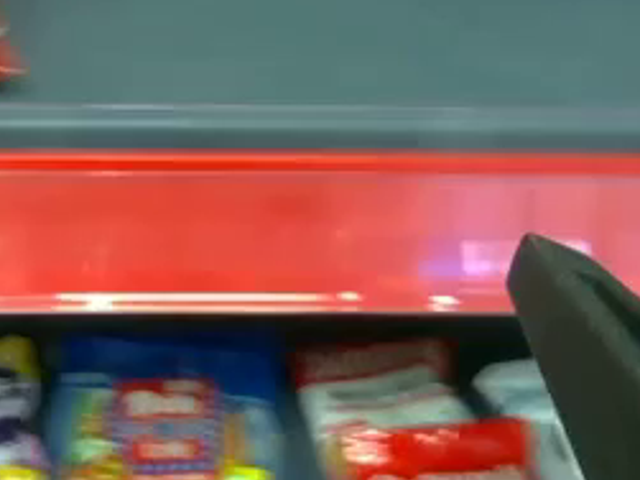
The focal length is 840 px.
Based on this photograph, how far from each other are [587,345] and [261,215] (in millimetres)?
102

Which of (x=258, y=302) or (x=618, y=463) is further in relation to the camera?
(x=258, y=302)

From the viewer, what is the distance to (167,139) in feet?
0.66

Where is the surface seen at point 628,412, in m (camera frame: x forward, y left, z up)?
(0.109, -0.035, -0.021)

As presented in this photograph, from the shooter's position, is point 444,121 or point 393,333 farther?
point 393,333

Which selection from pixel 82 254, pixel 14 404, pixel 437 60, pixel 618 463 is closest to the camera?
pixel 618 463

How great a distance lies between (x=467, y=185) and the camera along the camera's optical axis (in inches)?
8.37

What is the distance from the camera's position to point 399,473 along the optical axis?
57.3 cm

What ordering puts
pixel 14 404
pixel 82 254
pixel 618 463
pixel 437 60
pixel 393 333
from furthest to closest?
pixel 393 333, pixel 14 404, pixel 437 60, pixel 82 254, pixel 618 463

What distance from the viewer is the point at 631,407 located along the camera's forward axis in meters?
0.11

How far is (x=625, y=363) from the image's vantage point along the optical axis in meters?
0.11

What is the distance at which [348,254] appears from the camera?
21.3 cm

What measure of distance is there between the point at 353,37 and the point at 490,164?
61mm

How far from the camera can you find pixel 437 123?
21.4cm

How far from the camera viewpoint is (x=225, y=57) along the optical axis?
232 millimetres

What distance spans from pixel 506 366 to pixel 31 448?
1.162 ft

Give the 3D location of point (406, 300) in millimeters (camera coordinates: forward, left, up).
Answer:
(220, -20, -15)

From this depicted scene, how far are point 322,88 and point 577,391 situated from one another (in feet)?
0.41

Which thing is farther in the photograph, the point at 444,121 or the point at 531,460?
the point at 531,460

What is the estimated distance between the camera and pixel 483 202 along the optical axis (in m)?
0.21

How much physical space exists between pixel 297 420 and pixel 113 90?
44.0cm

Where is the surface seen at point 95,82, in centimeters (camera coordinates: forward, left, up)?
(21.7, 5.9, 4.1)

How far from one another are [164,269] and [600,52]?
0.446 feet
